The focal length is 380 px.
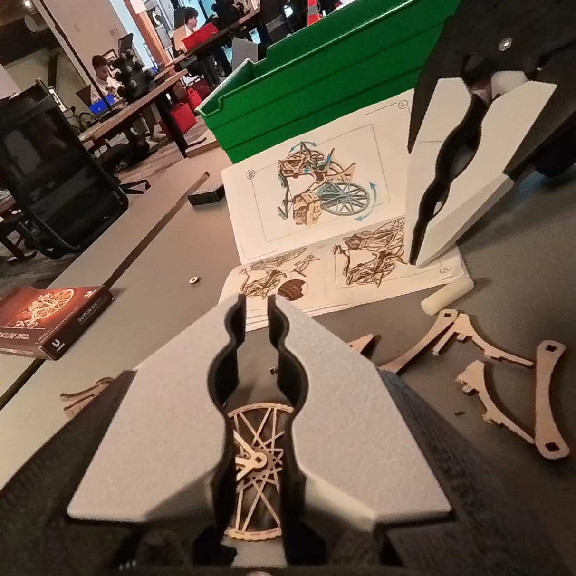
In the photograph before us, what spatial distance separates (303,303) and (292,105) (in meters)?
0.26

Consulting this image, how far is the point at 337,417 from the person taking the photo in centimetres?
8.0

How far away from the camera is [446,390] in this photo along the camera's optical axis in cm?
17.6

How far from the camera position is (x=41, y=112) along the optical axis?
1817 millimetres

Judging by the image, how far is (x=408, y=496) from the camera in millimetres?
64

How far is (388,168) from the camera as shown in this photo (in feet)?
1.02

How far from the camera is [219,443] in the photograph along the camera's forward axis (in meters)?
0.07

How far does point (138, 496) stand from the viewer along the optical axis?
0.06 metres

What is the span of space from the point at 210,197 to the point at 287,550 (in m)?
0.45

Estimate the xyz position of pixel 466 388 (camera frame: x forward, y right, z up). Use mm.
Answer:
(170, 78, -46)

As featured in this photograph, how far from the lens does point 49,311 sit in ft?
1.33

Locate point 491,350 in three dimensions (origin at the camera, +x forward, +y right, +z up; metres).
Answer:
(0.180, 0.093, -0.030)

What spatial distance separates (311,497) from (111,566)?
0.113 feet

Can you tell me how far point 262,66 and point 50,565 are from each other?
2.154 ft

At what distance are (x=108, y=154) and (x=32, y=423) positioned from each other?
11.845 ft

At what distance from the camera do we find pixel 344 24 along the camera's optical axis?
0.55m

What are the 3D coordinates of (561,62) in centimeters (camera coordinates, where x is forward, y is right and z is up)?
(20.1, 12.5, 10.1)
